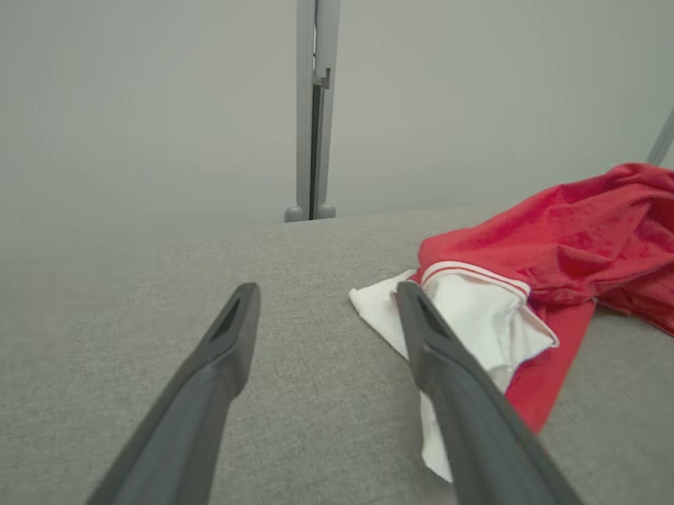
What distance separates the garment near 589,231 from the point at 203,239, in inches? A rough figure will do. 14in
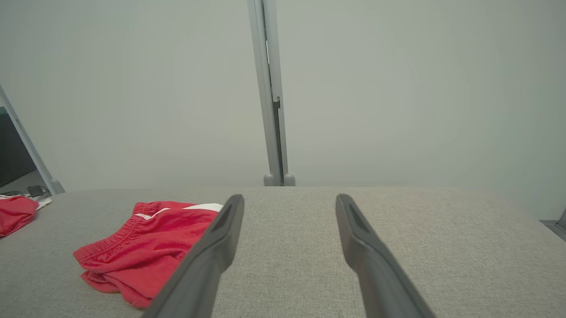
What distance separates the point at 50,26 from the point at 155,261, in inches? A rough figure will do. 36in
